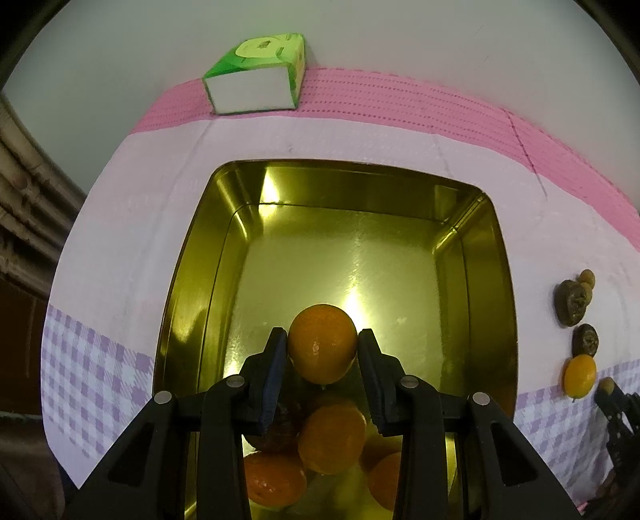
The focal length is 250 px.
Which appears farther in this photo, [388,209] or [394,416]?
[388,209]

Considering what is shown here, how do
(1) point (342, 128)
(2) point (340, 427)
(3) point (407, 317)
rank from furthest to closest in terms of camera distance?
(1) point (342, 128) → (3) point (407, 317) → (2) point (340, 427)

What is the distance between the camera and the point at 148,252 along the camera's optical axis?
16.3 centimetres

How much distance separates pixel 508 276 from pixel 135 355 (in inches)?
9.70

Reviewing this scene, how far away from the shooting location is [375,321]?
0.477 ft

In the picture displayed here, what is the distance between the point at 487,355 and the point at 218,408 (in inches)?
5.54

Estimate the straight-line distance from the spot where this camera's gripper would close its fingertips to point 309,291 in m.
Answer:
0.032

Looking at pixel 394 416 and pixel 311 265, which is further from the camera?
pixel 311 265

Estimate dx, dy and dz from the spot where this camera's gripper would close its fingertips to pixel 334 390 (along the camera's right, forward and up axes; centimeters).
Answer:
(0.8, 0.0, -3.4)

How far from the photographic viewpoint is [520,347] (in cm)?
13.6

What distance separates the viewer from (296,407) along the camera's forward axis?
10.7cm

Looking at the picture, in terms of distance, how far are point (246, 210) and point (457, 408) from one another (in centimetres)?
17.1

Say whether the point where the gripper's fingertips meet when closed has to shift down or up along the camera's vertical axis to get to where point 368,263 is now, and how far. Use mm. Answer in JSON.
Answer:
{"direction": "up", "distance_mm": 40}

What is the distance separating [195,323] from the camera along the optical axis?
126mm

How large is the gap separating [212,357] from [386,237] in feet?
0.455

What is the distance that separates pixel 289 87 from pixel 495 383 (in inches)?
11.68

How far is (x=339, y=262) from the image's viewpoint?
158 mm

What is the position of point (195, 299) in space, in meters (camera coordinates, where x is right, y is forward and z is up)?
(-0.070, 0.125, -0.016)

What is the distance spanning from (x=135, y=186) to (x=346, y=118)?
23.2 centimetres

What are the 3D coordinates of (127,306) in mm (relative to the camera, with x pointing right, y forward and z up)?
(-151, 147, -28)

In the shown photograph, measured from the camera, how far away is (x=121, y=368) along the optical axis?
12.9 cm

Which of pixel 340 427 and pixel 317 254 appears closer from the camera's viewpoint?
pixel 340 427

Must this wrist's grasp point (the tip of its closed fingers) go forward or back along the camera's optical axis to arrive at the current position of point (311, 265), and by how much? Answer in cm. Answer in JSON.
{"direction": "forward", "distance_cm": 2.7}

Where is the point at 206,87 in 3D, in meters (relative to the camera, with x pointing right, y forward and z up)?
(-0.122, 0.185, 0.195)

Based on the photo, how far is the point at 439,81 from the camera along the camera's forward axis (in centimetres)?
24.9

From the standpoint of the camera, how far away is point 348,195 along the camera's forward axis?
15.5cm

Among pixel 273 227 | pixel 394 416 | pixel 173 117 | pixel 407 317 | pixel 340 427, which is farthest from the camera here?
pixel 173 117
